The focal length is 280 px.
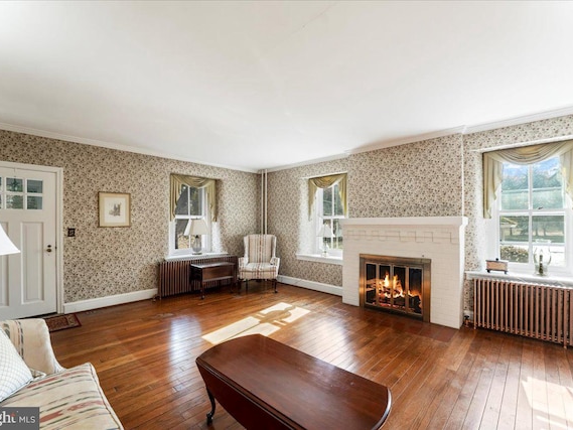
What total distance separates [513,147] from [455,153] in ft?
2.06

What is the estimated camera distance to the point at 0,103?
9.51 feet

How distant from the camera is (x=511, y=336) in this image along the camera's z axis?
3.12m

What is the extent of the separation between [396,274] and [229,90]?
10.5 ft

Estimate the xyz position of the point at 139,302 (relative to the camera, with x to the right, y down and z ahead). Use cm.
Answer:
(-236, 141, 455)

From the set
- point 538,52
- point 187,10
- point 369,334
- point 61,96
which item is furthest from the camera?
point 369,334

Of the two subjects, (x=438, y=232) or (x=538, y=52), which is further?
(x=438, y=232)

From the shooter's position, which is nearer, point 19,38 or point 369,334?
point 19,38

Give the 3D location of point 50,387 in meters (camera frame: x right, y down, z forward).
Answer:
(-1.19, 0.87, 1.44)

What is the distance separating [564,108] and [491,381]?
2.82 metres

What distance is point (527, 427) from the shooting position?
69.1 inches

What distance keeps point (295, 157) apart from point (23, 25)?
12.8 ft

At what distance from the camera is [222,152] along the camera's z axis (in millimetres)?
4801

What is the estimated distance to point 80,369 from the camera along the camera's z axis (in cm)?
168

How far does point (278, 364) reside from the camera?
183 cm

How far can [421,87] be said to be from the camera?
2.45 m

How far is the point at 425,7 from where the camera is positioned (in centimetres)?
154

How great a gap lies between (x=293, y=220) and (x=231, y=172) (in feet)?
5.45

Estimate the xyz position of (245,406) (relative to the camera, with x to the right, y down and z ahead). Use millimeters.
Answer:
(-223, 1042, 1528)

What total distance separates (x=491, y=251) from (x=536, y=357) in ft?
4.54

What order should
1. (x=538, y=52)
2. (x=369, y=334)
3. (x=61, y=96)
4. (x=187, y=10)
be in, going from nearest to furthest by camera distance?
(x=187, y=10), (x=538, y=52), (x=61, y=96), (x=369, y=334)

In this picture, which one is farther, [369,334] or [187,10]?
[369,334]

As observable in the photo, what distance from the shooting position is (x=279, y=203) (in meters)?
6.02
